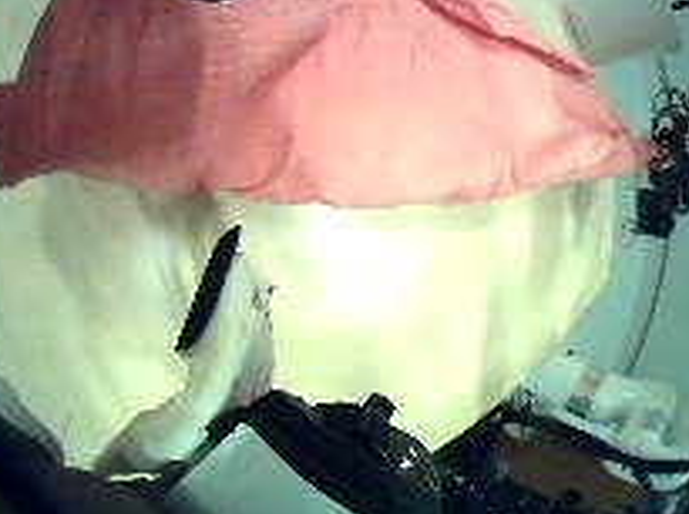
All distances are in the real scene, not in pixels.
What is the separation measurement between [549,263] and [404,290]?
25.3 cm

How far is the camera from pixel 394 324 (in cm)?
20.9

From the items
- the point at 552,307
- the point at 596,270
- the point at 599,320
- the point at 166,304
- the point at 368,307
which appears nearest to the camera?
the point at 166,304

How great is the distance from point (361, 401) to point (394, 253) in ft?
0.454

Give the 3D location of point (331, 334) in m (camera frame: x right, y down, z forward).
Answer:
(-0.010, 0.056, 0.190)

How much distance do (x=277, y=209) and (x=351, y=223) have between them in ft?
0.162

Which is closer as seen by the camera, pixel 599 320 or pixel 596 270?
pixel 596 270

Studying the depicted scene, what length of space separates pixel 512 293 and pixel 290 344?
0.249 metres

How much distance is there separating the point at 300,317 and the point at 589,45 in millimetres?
615

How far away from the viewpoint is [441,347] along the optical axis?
0.241m

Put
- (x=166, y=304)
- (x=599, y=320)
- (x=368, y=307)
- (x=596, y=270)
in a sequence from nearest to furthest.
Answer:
(x=166, y=304) < (x=368, y=307) < (x=596, y=270) < (x=599, y=320)

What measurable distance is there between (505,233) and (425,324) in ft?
0.417

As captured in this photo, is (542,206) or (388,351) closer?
(388,351)

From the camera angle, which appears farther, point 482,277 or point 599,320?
point 599,320

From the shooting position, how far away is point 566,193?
27.8 cm

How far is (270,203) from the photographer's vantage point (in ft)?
0.486

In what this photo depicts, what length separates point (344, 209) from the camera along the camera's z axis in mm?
166

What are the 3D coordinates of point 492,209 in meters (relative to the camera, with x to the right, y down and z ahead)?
(0.143, -0.040, 0.219)

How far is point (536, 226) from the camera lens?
0.259m

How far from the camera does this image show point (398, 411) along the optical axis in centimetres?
24.4

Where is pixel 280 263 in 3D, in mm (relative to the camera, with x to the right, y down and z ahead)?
(-40, 5, 162)

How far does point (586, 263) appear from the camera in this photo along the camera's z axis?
1.209ft

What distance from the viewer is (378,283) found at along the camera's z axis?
192 mm
